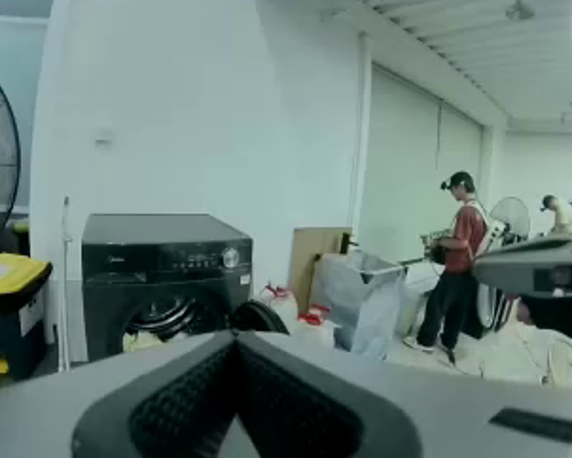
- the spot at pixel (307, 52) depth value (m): 1.93
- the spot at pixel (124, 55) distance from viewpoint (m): 1.21
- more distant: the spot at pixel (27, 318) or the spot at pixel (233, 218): spot at pixel (233, 218)
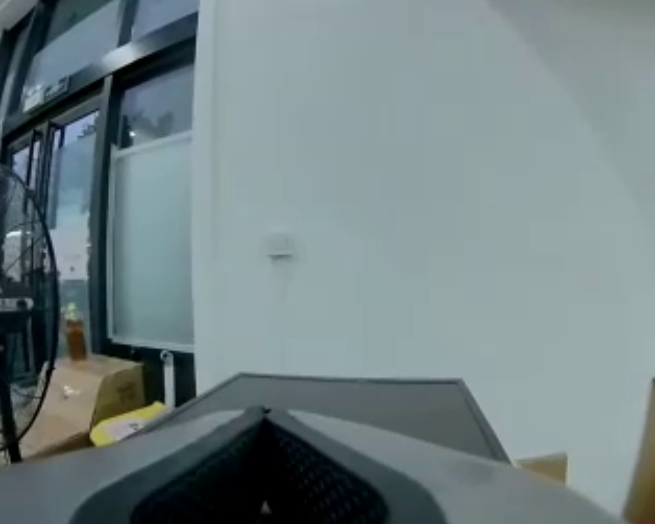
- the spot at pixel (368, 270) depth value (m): 1.06
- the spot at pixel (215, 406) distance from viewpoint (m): 0.59
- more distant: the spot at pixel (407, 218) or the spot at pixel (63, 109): spot at pixel (63, 109)
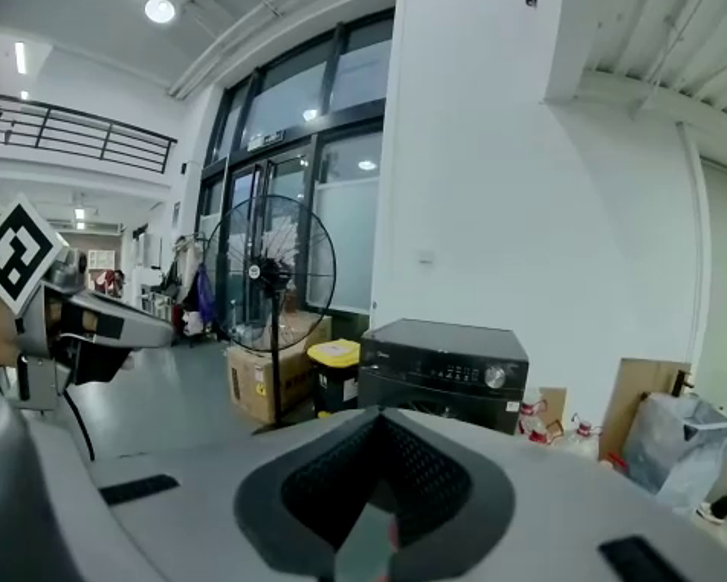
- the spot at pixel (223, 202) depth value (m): 3.05
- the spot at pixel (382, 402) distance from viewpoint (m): 0.82
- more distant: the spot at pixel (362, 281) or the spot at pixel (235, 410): spot at pixel (362, 281)
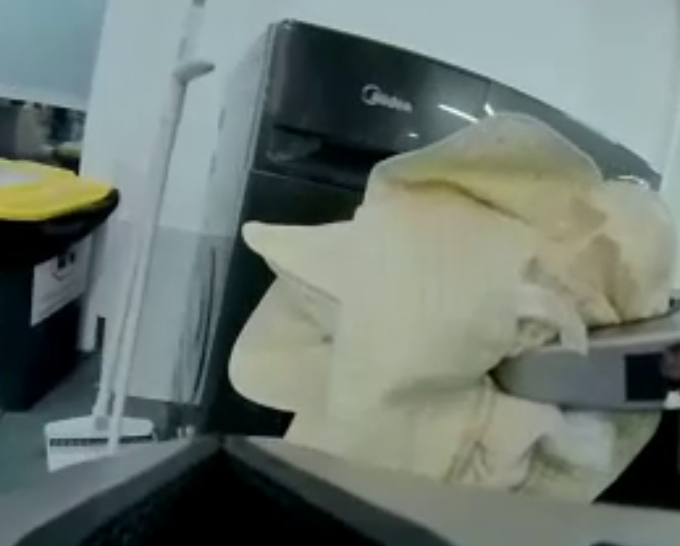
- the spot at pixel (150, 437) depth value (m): 0.76
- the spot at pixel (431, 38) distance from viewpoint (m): 1.10
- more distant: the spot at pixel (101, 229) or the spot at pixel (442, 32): spot at pixel (442, 32)
